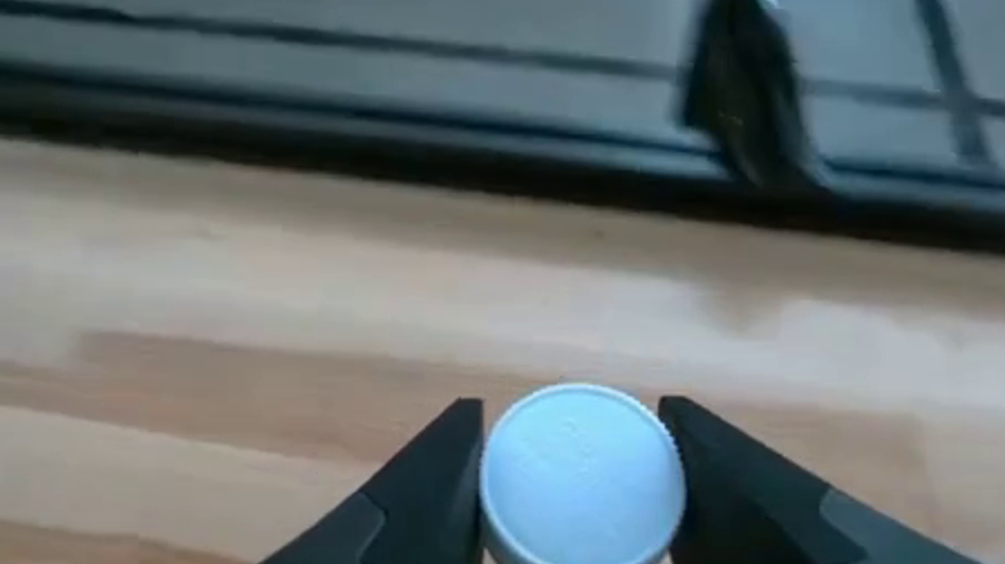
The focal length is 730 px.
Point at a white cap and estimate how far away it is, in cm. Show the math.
Location: (583, 482)
Edges: (490, 434), (658, 561)
Apparent size = √((658 - 490)² + (561 - 434)²) = 211 px
Physical size ≈ 2.6 cm
Distance = focal length · physical size / apparent size = 730 · 2.6 / 211 = 9.0 cm
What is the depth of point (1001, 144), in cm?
23.9
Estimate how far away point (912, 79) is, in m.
0.265
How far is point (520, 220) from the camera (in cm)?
22.3
